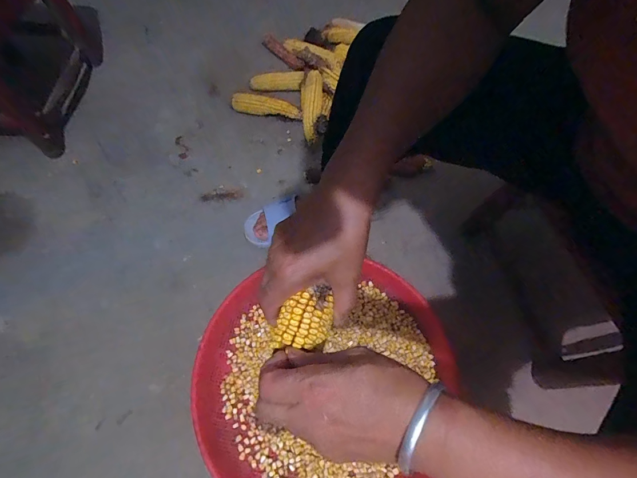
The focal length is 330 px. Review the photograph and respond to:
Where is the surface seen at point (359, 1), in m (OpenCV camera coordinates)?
(0.175, -1.003, 1.394)

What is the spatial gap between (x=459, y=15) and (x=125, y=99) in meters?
1.026

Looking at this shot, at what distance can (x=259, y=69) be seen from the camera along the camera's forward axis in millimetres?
1064

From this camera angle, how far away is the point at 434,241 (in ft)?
2.524

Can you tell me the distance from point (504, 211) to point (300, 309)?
0.633m

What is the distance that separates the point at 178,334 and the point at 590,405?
81.2cm

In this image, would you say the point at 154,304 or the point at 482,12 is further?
the point at 154,304

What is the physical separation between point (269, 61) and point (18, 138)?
27.89 inches

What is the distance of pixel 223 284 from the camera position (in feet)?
2.377

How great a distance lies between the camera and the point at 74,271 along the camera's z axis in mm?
678

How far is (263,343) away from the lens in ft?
2.147

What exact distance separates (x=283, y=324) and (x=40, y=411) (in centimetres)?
59.9

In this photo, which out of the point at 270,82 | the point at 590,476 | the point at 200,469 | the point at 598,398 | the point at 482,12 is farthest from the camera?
the point at 270,82

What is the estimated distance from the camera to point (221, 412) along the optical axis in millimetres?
600

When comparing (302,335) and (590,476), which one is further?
(302,335)

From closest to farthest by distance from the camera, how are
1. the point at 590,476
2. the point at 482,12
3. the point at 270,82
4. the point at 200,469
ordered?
the point at 590,476, the point at 482,12, the point at 200,469, the point at 270,82

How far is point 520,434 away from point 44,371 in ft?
2.511

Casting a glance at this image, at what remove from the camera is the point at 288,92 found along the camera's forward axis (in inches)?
36.99

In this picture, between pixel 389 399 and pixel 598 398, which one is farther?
pixel 598 398

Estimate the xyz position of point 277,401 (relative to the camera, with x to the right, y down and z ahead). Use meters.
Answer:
(-0.030, 0.117, 0.238)

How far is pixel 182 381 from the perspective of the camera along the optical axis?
0.627 metres

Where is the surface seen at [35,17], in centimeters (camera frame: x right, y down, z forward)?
(-73.5, -57.6, 85.8)

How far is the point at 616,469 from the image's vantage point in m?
0.176
